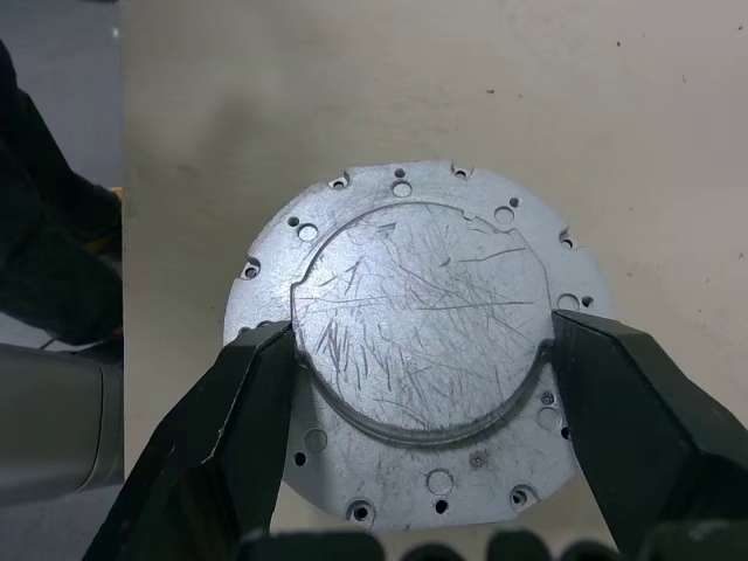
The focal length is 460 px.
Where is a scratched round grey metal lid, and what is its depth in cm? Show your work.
Location: (418, 275)
Edge pixels: (229, 301), (553, 379)
Size in the image = sqrt((553 - 229)^2 + (379 - 301)^2) = 333 px
Physical size: about 7.1 cm
Depth = focal length * physical size / size in the image = 460 * 7.1 / 333 = 9.8 cm
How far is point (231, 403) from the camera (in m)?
0.065
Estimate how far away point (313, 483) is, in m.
0.089
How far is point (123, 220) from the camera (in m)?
0.153
